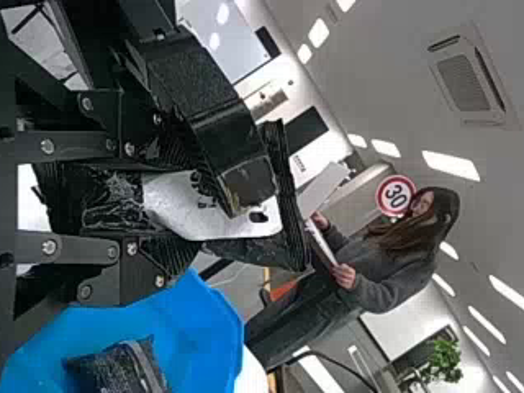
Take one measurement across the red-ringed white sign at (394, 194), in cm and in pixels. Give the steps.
Actual span ≈ 47.0 cm
Opposite edges: (386, 213), (403, 175)
Span in the image = sqrt((403 - 386)^2 + (213 - 175)^2) = 42 px
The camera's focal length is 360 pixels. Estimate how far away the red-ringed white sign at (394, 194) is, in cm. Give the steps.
Distance from the camera = focal length * actual span / span in the image = 360 * 47.0 / 42 = 402.9 cm
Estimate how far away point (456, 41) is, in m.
2.97
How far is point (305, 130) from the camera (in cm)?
734.0
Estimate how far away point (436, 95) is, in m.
3.74
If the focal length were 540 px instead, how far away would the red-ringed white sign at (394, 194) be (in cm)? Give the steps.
Distance from the camera = focal length * actual span / span in the image = 540 * 47.0 / 42 = 604.3 cm
